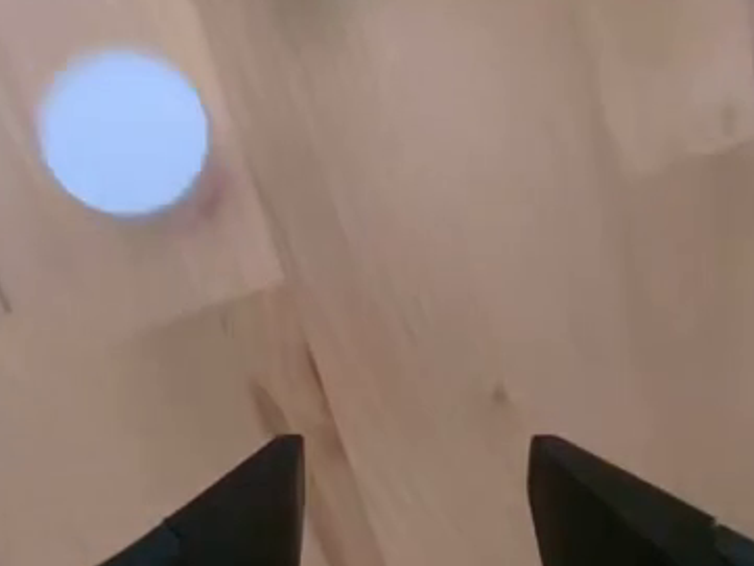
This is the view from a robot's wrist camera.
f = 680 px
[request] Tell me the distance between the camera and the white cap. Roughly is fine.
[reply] From where the picture was taken, the white cap is about 10 cm away.
